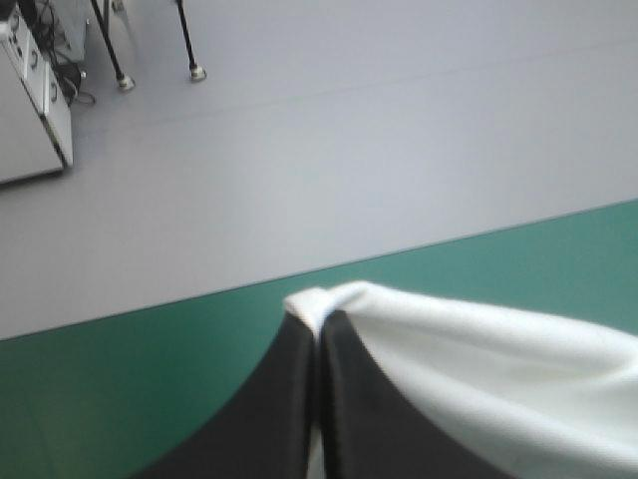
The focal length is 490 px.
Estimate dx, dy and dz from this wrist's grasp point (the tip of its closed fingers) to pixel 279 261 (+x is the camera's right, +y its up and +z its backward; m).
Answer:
(-0.115, -0.120, -1.463)

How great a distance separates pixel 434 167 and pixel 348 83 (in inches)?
26.10

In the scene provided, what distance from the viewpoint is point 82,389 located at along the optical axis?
0.59 metres

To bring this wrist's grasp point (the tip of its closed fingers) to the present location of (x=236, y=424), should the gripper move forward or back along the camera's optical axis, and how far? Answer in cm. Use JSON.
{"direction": "back", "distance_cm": 4.9}

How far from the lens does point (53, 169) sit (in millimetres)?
1899

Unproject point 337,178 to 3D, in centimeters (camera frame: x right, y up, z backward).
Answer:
(8.3, 13.7, -182.5)

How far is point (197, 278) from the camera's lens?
5.135ft

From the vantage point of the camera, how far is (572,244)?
722 mm

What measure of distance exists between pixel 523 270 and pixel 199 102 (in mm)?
1805

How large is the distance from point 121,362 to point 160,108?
176.3 cm

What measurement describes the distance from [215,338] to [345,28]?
89.95 inches

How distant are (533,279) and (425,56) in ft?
6.24

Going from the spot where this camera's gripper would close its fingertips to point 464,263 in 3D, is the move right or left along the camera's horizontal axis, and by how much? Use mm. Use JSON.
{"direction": "right", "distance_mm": 211}

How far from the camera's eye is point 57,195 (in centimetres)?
186.7

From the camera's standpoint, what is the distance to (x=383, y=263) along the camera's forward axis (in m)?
0.71

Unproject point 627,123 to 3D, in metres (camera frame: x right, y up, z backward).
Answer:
(1.231, 0.362, -1.964)

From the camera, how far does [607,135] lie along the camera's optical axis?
6.296 ft

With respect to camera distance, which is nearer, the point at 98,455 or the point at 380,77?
the point at 98,455

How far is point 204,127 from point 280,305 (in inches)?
61.29

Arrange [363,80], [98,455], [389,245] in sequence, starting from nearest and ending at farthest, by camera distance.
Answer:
1. [98,455]
2. [389,245]
3. [363,80]

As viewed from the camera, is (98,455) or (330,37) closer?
(98,455)

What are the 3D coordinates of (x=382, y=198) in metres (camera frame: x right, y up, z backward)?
(0.237, 0.060, -1.736)

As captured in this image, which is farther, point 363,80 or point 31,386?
point 363,80

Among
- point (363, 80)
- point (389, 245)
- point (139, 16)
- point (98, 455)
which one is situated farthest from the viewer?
point (139, 16)

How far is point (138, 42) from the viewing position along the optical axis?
2.59 metres

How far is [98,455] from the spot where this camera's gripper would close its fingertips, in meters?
0.53

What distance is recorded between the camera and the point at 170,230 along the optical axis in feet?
5.62
